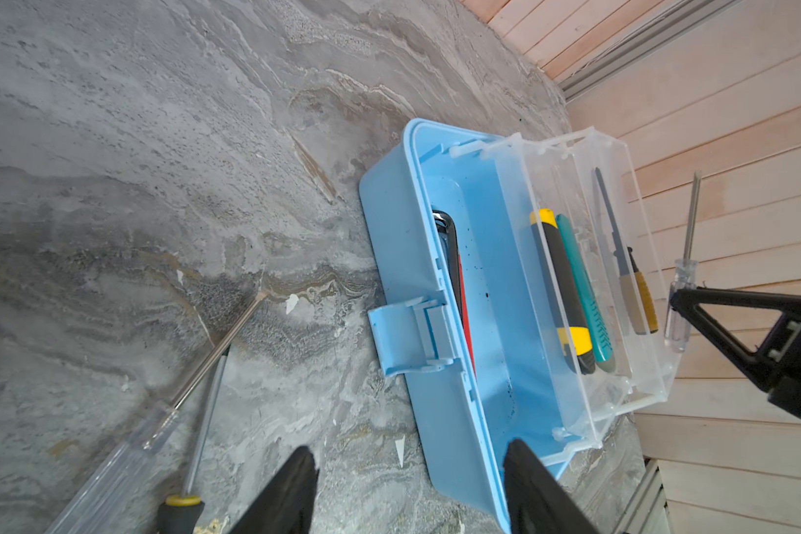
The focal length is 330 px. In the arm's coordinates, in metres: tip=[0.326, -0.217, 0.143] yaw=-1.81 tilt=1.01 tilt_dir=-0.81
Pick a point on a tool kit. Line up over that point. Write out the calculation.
Tool kit: pixel (519, 215)
Going straight down, the gripper lands at: (254, 429)
Error right in the image ~ 0.160 m
Error up in the image ~ 0.147 m
Image right, in the arm's axes = (cos(yaw), sin(yaw)) = (cos(-1.81), sin(-1.81)) = (-0.237, -0.972)
Image up, in the arm's axes = (-sin(yaw), cos(yaw)) = (0.972, -0.237)
Move = error right * image right + error up * image up = 0.160 * (-0.237, -0.972) + 0.147 * (0.972, -0.237) = (0.105, -0.190) m
New position = tip + move = (0.326, -0.217) + (0.105, -0.190) = (0.431, -0.407) m
Length of the move = sqrt(0.105**2 + (-0.190)**2) = 0.217 m
Lined up already (within 0.02 m)? 0.217 >= 0.02, so no
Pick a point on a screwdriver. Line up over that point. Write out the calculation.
Screwdriver: pixel (181, 509)
Going straight down, the gripper lands at: (254, 429)
Error right in the image ~ -0.032 m
Error up in the image ~ -0.028 m
Image right, in the arm's axes = (cos(yaw), sin(yaw)) = (cos(-1.81), sin(-1.81)) = (-0.237, -0.972)
Image up, in the arm's axes = (-sin(yaw), cos(yaw)) = (0.972, -0.237)
Move = error right * image right + error up * image up = -0.032 * (-0.237, -0.972) + (-0.028) * (0.972, -0.237) = (-0.020, 0.038) m
New position = tip + move = (0.326, -0.217) + (-0.020, 0.038) = (0.306, -0.179) m
Length of the move = sqrt((-0.020)**2 + 0.038**2) = 0.043 m
Lined up already (within 0.02 m)? 0.043 >= 0.02, so no
